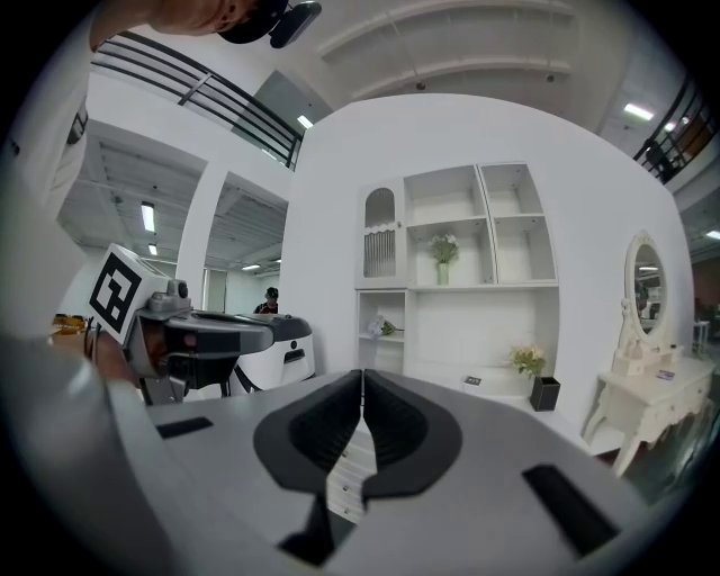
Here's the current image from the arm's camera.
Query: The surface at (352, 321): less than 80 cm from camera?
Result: No
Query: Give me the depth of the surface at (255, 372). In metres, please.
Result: 0.807 m
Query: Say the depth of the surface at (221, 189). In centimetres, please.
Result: 115.6 cm
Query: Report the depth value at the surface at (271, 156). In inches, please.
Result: 61.7 in
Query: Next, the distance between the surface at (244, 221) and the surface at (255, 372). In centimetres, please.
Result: 276.7 cm
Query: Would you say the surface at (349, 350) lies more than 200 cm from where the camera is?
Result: No
